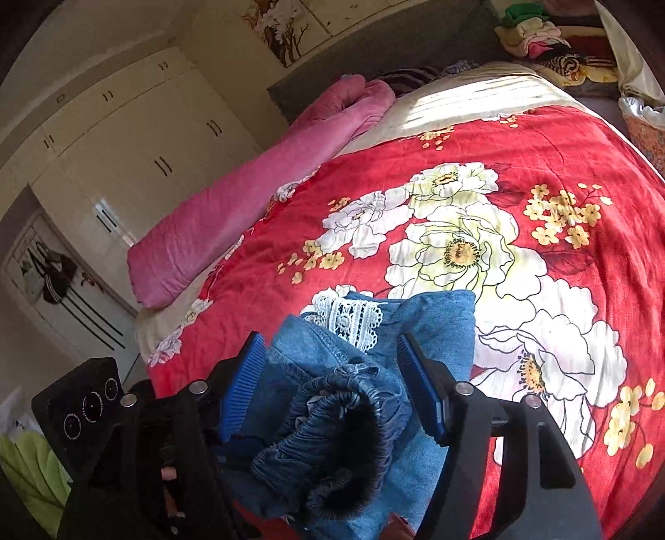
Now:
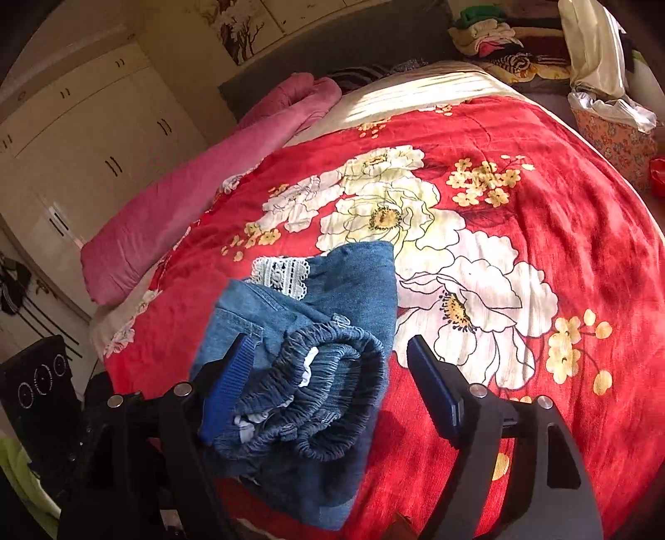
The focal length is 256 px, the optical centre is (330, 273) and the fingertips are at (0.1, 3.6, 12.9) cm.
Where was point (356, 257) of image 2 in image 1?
[436, 308]
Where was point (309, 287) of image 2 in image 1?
[380, 336]
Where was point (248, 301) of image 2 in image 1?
[307, 342]
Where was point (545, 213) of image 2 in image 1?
[625, 263]
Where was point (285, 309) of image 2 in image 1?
[344, 356]
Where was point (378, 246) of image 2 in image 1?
[460, 296]
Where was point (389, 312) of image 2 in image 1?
[463, 371]
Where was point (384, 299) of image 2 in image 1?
[460, 356]
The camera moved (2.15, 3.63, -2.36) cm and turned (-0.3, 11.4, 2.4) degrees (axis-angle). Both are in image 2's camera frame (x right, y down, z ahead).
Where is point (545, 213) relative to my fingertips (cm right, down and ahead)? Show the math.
Match in image 1: (625, 263)
Lens distortion: too large to triangulate
Depth by eye ≈ 17.0 cm
Right of the camera ≈ 20.2 cm
Down from the camera ≈ -5.6 cm
Offset = (right, down, depth) − fingertips = (20.2, -5.6, 17.0) − (0.1, 3.6, 12.9) = (20.1, -9.2, 4.1) cm
Would closing now pinch that exact spot? no
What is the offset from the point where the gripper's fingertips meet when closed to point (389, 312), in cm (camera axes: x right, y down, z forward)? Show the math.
Match in image 1: (463, 371)
Lens distortion: too large to triangulate
Depth by eye ≈ 18.6 cm
Right of the camera = (x − centre x) × depth ÷ focal length = (389 − 330) × 18.6 ÷ 256 = 4.3 cm
Down from the camera = (y − centre y) × depth ÷ focal length = (312 − 273) × 18.6 ÷ 256 = 2.8 cm
Offset = (right, down, depth) − fingertips = (4.3, 2.8, 18.6) − (0.1, 3.6, 12.9) = (4.2, -0.8, 5.7) cm
Would closing now pinch that exact spot? no
